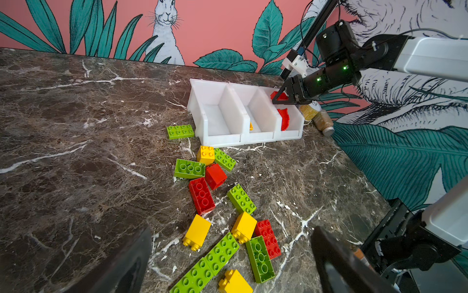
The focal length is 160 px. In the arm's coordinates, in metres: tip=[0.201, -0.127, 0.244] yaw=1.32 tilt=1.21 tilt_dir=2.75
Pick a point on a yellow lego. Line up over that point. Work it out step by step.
Yellow lego: pixel (194, 239)
Where the gripper would land: (172, 274)
Offset right in the image: about 0.022 m
Offset up in the image: about 0.042 m
Image right, in the arm's axes = (cos(yaw), sin(yaw)) = (cos(1.32), sin(1.32)) = (0.248, 0.969)
Image up, in the arm's axes = (-sin(yaw), cos(yaw)) = (-0.969, 0.248)
Move = offset right * image right + offset up * image up = 0.022 * (0.248, 0.969) + 0.042 * (-0.969, 0.248) = (-0.035, 0.032) m
Target = tip + move = (0.201, -0.127) + (-0.035, 0.032) = (0.166, -0.095) m
Length of the move = sqrt((-0.035)^2 + 0.032^2) = 0.047 m
Lined up already (within 0.02 m)? 0.047 >= 0.02, so no
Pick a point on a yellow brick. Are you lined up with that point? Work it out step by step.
Yellow brick: pixel (205, 156)
Where the gripper would land: (172, 274)
Offset right in the image: about 0.025 m
Offset up in the image: about 0.197 m
Image right, in the arm's axes = (cos(yaw), sin(yaw)) = (cos(1.32), sin(1.32)) = (0.248, 0.969)
Image up, in the arm's axes = (-sin(yaw), cos(yaw)) = (-0.969, 0.248)
Move = offset right * image right + offset up * image up = 0.025 * (0.248, 0.969) + 0.197 * (-0.969, 0.248) = (-0.185, 0.073) m
Target = tip + move = (0.201, -0.127) + (-0.185, 0.073) = (0.016, -0.054) m
Length of the move = sqrt((-0.185)^2 + 0.073^2) = 0.199 m
Lined up (within 0.02 m)? 0.199 >= 0.02, so no
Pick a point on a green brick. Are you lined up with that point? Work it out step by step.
Green brick: pixel (262, 267)
Where the gripper would land: (172, 274)
Offset right in the image: about 0.158 m
Offset up in the image: about 0.012 m
Image right, in the arm's axes = (cos(yaw), sin(yaw)) = (cos(1.32), sin(1.32)) = (0.248, 0.969)
Image up, in the arm's axes = (-sin(yaw), cos(yaw)) = (-0.969, 0.248)
Move = offset right * image right + offset up * image up = 0.158 * (0.248, 0.969) + 0.012 * (-0.969, 0.248) = (0.028, 0.156) m
Target = tip + move = (0.201, -0.127) + (0.028, 0.156) = (0.229, 0.029) m
Length of the move = sqrt(0.028^2 + 0.156^2) = 0.158 m
Lined up (within 0.02 m)? 0.158 >= 0.02, so no
